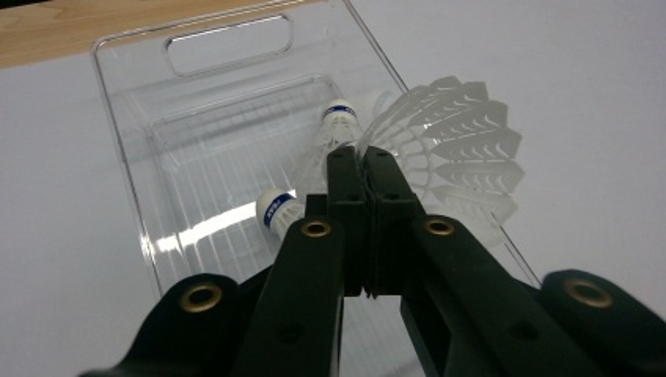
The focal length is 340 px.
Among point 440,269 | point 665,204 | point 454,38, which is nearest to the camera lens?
point 440,269

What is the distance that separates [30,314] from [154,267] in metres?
0.068

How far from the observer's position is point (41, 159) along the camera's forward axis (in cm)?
23.4

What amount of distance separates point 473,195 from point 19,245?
0.873 feet

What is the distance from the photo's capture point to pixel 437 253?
0.227 ft

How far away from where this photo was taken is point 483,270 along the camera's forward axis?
0.064m

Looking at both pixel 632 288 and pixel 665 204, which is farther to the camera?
pixel 665 204

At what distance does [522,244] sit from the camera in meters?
0.249

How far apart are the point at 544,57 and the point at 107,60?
406 millimetres

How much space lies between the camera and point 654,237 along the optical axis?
10.38 inches

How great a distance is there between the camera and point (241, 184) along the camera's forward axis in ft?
0.796

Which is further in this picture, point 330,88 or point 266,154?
point 330,88

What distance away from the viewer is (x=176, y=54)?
0.288 meters

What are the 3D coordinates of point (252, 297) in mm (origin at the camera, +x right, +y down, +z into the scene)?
(-16, 22, 68)

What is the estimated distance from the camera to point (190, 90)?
0.896 ft

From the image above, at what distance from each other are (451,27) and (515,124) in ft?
0.413

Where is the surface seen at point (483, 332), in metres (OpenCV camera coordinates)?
(0.022, 0.021, 0.051)
